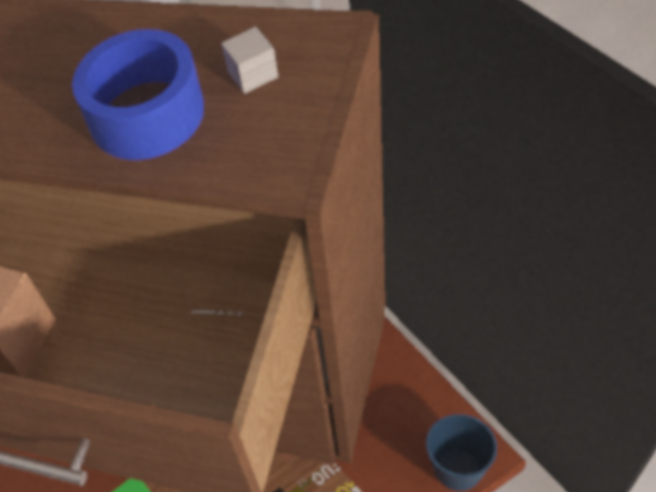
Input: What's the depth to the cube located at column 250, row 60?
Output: 71 centimetres
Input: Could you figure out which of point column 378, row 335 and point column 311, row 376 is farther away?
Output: point column 378, row 335
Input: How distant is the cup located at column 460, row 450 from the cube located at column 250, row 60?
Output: 57 centimetres
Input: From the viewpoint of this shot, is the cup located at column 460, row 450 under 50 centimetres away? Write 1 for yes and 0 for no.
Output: 0
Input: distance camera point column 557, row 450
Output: 175 centimetres
